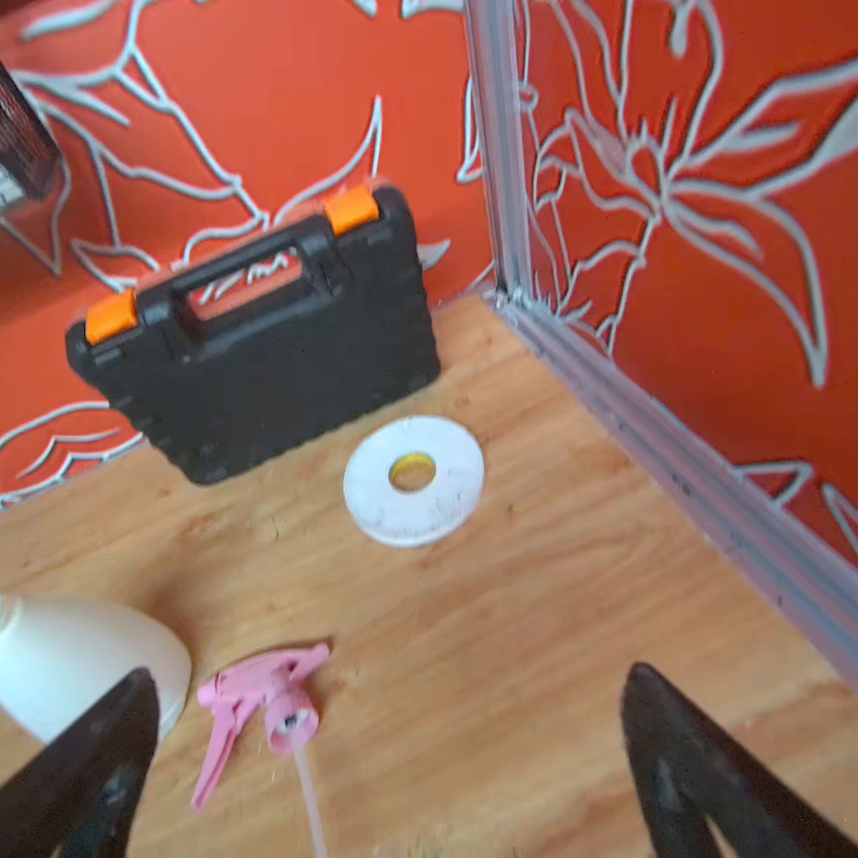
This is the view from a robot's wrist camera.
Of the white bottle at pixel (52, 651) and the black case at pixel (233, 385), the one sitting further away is the black case.
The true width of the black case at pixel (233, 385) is 18cm.
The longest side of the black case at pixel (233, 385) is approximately 26cm.
